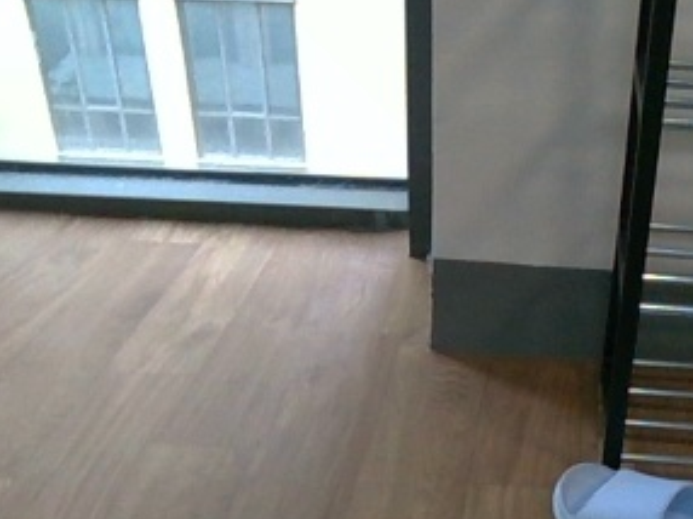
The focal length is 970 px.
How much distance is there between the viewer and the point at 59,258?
1.418m

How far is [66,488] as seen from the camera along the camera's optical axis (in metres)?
0.924

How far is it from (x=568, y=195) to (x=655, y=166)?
0.254 metres

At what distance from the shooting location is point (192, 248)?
142.4 centimetres

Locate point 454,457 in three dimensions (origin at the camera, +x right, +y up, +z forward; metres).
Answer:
(0.104, -0.190, 0.916)

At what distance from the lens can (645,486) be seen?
30.32 inches

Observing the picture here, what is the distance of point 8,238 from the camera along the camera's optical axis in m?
1.493

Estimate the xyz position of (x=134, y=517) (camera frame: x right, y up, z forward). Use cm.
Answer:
(-18.8, -23.1, 87.6)

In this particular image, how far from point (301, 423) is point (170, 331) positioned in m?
0.276

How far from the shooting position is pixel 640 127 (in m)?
0.709

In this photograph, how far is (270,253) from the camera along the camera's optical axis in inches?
54.86

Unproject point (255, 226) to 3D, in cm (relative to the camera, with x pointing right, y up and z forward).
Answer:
(-13.0, 4.5, 149.2)

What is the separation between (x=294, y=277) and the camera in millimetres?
1321

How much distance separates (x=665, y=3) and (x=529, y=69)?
285 mm

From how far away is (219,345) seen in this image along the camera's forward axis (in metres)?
1.163
